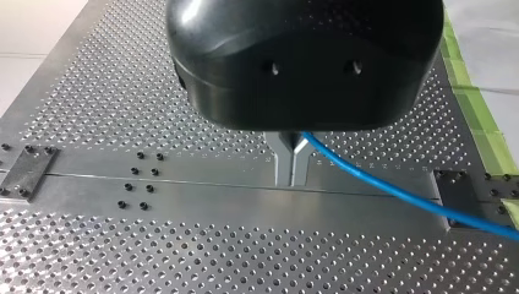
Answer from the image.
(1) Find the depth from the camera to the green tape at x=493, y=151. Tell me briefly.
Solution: I'd say 597 millimeters.
